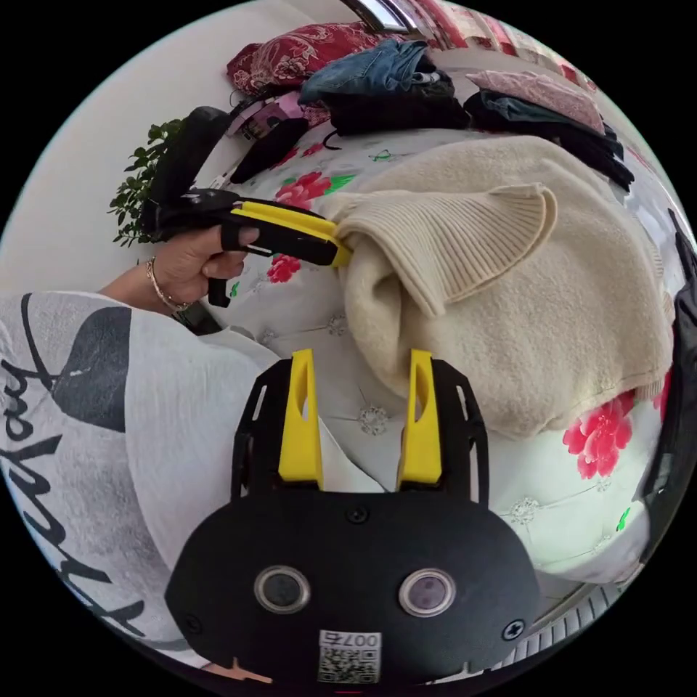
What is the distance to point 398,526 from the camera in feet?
0.14

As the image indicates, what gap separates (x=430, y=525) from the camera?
0.04 metres

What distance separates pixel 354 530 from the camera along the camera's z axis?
0.04m

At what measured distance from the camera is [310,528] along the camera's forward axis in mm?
41
